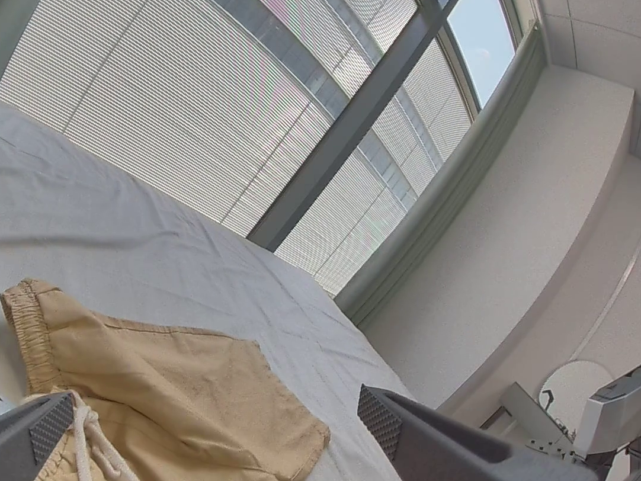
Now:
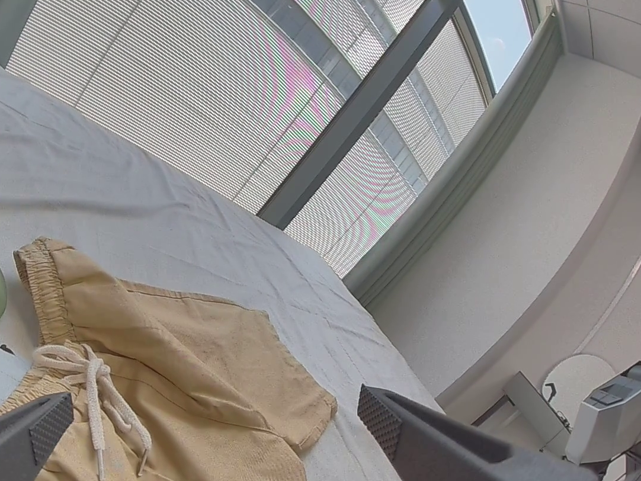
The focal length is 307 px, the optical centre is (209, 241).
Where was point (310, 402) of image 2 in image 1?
[302, 432]
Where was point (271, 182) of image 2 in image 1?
[261, 202]
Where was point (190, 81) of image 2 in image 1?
[179, 104]
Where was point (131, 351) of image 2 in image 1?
[118, 396]
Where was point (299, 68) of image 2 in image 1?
[287, 88]
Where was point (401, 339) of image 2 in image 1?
[396, 354]
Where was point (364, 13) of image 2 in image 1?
[350, 33]
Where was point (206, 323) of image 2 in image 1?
[196, 356]
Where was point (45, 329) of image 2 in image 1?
[32, 375]
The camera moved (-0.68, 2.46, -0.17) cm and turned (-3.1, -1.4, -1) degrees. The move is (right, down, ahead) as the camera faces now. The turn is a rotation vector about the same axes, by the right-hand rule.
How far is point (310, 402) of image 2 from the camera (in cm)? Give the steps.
In image 1: (302, 432)
Lens distortion: too large to triangulate
Depth by eye ≈ 44.2 cm
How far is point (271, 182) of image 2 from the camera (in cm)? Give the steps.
In image 1: (261, 202)
Lens distortion: small
Corrected for the turn = (261, 202) rotated by (3.1, 1.4, 1) degrees = (270, 186)
Parallax in y = 186 - 182 = 4 px, too small to triangulate
Depth by eye ≈ 151.1 cm
